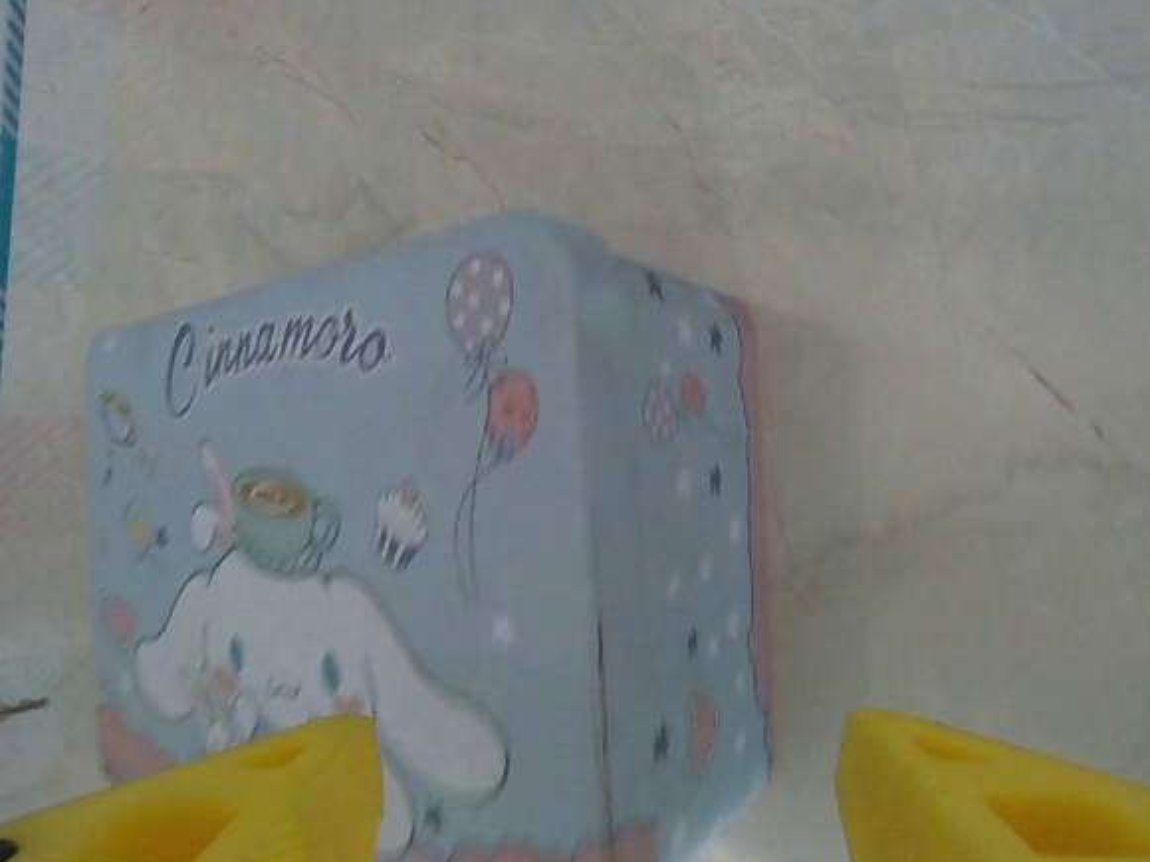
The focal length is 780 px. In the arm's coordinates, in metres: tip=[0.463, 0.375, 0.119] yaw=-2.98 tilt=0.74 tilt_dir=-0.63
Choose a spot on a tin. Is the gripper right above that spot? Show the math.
Tin: at (427, 538)
Spot straight below the gripper: (842, 628)
Gap right in the picture ~ -0.053 m
Gap up in the picture ~ 0.024 m
Picture right, in the arm's axes = (cos(yaw), sin(yaw)) = (cos(-2.98), sin(-2.98)) = (-0.987, -0.161)
Picture up, in the arm's axes = (-sin(yaw), cos(yaw)) = (0.161, -0.987)
Move = gap right * picture right + gap up * picture up = -0.053 * (-0.987, -0.161) + 0.024 * (0.161, -0.987) = (0.056, -0.015) m
Goal = tip + move = (0.463, 0.375) + (0.056, -0.015) = (0.519, 0.360) m
Length of the move = sqrt(0.056**2 + (-0.015)**2) = 0.058 m
Lined up (within 0.02 m)? 0.058 >= 0.02, so no
